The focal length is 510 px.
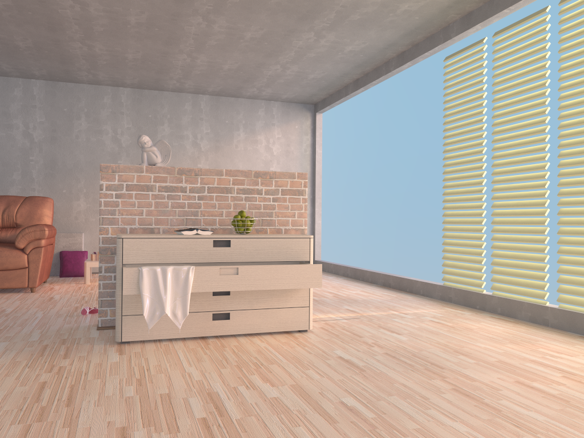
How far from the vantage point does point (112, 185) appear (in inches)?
127

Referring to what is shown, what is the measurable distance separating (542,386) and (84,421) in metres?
1.83

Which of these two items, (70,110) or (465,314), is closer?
(465,314)

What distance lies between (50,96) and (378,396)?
6035 mm

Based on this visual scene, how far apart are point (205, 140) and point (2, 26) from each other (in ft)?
9.54

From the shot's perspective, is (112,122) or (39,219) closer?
(39,219)

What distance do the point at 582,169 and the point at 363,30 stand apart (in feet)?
7.69

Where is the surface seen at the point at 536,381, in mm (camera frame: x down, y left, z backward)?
(718, -1078, -2231)

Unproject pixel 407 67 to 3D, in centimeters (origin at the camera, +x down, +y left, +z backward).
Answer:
(-159, -121, -531)

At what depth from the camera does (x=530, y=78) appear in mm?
3658

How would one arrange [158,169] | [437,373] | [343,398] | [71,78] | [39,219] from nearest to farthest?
[343,398] < [437,373] < [158,169] < [39,219] < [71,78]

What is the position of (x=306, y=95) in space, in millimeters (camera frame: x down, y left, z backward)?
(-1724, -203, -7063)

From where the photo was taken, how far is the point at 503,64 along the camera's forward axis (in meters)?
3.89

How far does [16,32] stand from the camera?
15.7 ft

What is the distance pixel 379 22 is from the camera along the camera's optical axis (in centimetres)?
447

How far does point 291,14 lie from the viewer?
4.32 m

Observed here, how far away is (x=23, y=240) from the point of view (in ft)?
15.6

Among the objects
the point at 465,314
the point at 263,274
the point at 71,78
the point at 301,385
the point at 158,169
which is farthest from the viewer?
the point at 71,78

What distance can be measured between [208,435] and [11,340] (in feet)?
6.03

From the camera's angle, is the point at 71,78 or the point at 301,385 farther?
the point at 71,78

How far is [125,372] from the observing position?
232 cm

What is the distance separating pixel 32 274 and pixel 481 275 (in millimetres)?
4068

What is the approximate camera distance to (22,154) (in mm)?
6339
